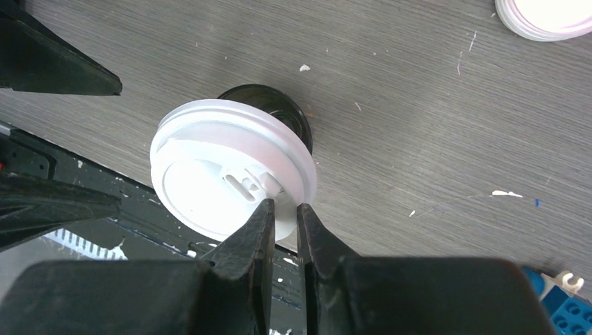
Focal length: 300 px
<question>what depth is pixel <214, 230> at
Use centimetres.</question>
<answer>17.0 cm.</answer>
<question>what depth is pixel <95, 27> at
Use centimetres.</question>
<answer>32.9 cm.</answer>
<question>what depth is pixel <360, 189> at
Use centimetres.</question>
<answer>31.8 cm.</answer>
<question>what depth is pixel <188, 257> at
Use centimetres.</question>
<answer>37.4 cm.</answer>
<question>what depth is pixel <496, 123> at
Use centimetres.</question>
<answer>28.0 cm.</answer>
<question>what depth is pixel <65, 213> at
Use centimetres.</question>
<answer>14.2 cm.</answer>
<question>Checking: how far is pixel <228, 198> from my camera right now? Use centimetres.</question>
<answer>15.3 cm.</answer>
